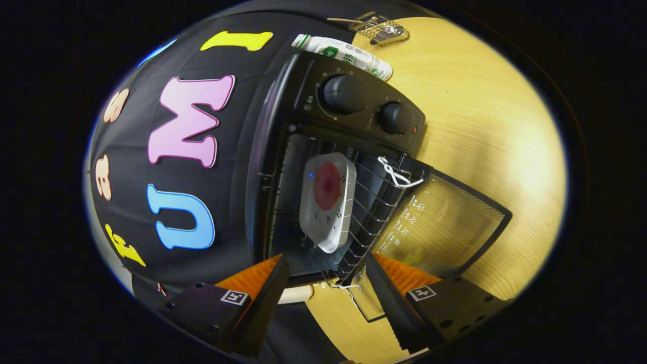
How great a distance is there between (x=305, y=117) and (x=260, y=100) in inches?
19.19

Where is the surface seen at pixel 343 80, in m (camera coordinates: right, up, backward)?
(0.011, 0.088, -0.093)

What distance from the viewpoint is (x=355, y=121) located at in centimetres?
12.7

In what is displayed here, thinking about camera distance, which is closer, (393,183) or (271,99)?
(271,99)

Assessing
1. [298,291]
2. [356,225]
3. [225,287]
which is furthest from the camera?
[298,291]

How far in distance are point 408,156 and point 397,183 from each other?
47mm

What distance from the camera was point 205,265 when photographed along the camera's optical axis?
548 mm

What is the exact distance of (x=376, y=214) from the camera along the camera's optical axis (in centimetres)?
19.7

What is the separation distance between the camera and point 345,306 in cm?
28.6

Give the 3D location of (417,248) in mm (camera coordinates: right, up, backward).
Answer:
(123, -95, -189)

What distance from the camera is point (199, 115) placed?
0.38 m

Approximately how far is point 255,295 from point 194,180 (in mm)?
578

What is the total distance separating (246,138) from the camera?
482 millimetres

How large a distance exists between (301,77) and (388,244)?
26.4 cm

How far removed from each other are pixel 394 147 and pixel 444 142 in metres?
0.08

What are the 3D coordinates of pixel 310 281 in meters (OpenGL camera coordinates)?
(-0.029, -0.178, -0.234)

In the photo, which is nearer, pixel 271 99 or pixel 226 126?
pixel 271 99

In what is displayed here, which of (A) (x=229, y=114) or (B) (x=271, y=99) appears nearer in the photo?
(B) (x=271, y=99)

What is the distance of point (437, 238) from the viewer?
0.542ft

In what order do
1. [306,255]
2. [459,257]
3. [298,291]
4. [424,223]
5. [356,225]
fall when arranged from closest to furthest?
[459,257], [424,223], [356,225], [306,255], [298,291]

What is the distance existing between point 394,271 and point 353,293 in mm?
246

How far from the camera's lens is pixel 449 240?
0.15 m

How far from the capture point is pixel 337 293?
0.32 metres
